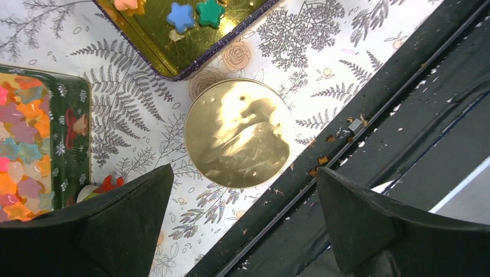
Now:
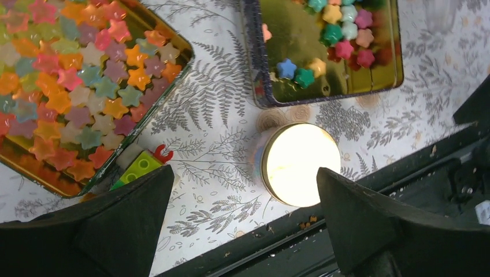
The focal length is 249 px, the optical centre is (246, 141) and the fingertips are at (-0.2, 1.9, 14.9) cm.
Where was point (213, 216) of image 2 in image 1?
[204, 209]
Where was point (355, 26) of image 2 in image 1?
out of view
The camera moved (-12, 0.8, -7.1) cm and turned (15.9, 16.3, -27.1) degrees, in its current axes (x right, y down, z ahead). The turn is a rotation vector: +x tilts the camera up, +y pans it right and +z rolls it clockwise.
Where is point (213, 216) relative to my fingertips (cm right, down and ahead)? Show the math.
In image 1: (204, 209)
Lens distortion: small
Corrected for the turn = (204, 209) rotated by (-15.9, -16.3, 27.1) degrees = (64, 249)
Disparity in x = 64 − 213 = -149 px
Pixels from centre = 64 − 246 = -182 px
Depth = (focal length × move right − pixels from centre × move ahead) / disparity = (249 × (-12) − (-182) × (-7.1)) / (-149) = (-2988 − 1292.2) / (-149) = -4280.2 / (-149) = 28.7 cm
Right of the camera = (x − centre x) × depth / focal length = (213 − 246) × 28.7 / 249 = -3.8 cm
Down from the camera = (y − centre y) × depth / focal length = (216 − 141) × 28.7 / 249 = 8.6 cm
From the fingertips = (right, down, depth) − fingertips = (-3.8, 8.6, 28.7) − (-0.2, 1.9, 14.9) = (-3.6, 6.7, 13.8) cm
If I closed now, would that point be between the fingertips? no
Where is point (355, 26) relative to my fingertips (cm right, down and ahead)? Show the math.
In image 1: out of view, so can't triangulate
Estimated depth ≈ 30.9 cm
Right of the camera = (x − centre x) × depth / focal length = (355 − 246) × 30.9 / 249 = 13.5 cm
Down from the camera = (y − centre y) × depth / focal length = (26 − 141) × 30.9 / 249 = -14.3 cm
From the fingertips = (right, down, depth) − fingertips = (13.5, -14.3, 30.9) − (-0.2, 1.9, 14.9) = (13.7, -16.2, 16.0) cm
If I closed now, would that point be between the fingertips? no
